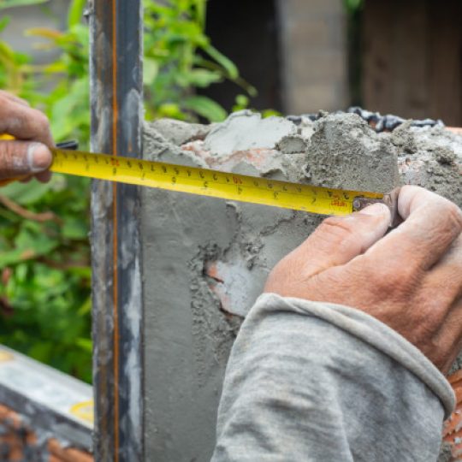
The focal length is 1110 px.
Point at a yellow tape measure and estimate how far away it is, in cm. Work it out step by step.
Position in the image: (212, 182)
Edge pixels: (53, 159), (384, 200)
Span in pixels = √((384 − 53)² + (200 − 159)²) = 334 px
Physical span ≈ 25.0 cm
Distance from the camera = focal length × physical span / span in pixels = 1110 × 25.0 / 334 = 83.1 cm
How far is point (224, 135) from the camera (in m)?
0.904
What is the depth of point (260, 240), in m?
0.870
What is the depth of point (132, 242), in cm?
94.1
